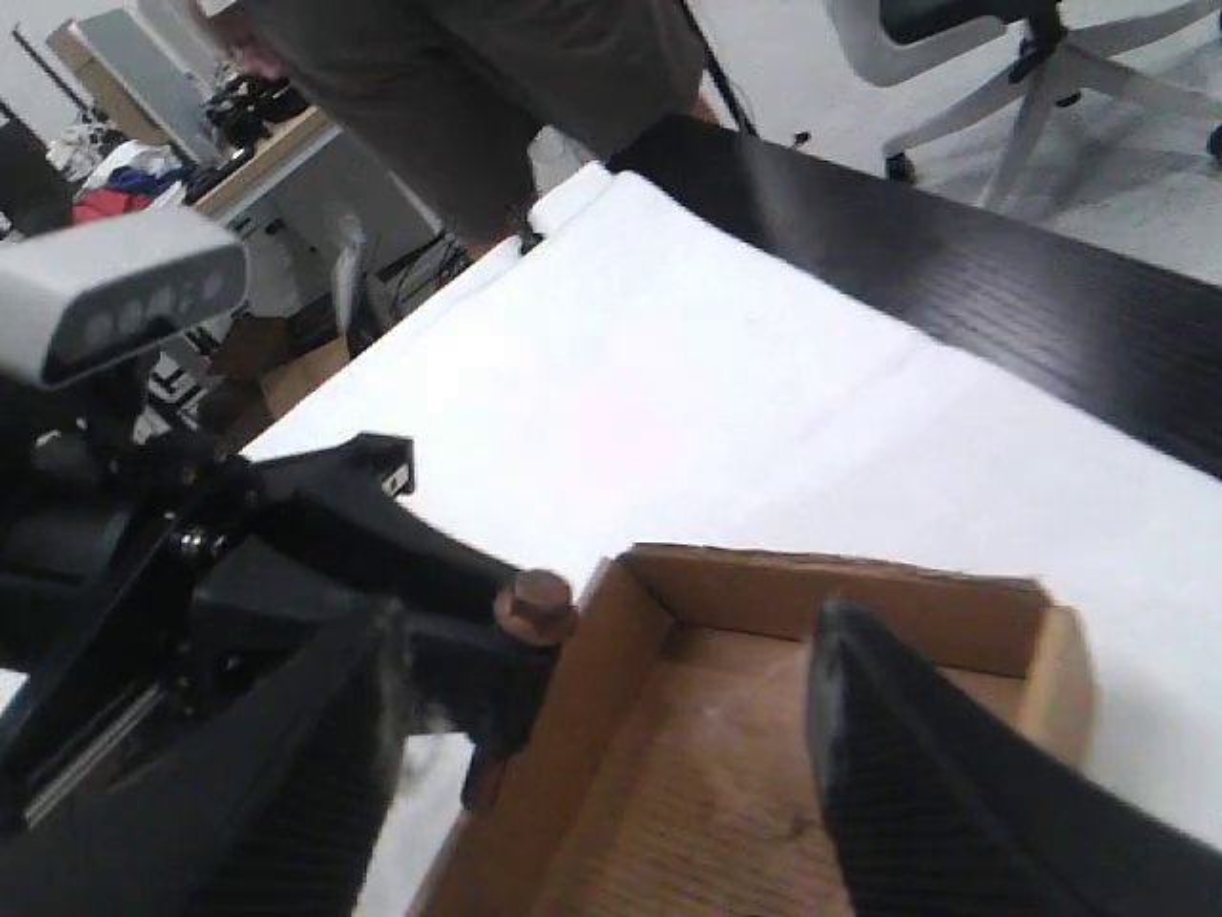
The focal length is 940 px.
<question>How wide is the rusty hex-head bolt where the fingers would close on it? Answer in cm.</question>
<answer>1.8cm</answer>
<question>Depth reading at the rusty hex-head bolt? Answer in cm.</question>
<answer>The camera is 22.2cm from the rusty hex-head bolt.</answer>
